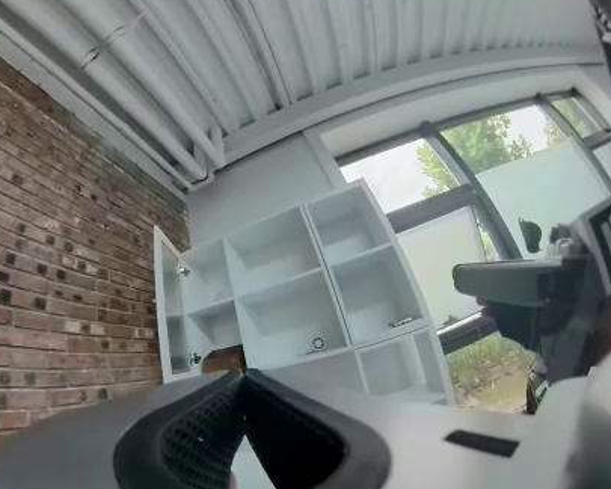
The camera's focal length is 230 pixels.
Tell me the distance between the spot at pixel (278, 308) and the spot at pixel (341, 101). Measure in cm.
145.9 cm
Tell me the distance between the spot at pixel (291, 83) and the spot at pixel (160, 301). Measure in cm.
162.2 cm
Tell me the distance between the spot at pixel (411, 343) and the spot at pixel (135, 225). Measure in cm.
147.7 cm
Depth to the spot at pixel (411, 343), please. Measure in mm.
1015 mm
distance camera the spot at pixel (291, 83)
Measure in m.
1.469 m
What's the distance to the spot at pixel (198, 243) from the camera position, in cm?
144.9 cm
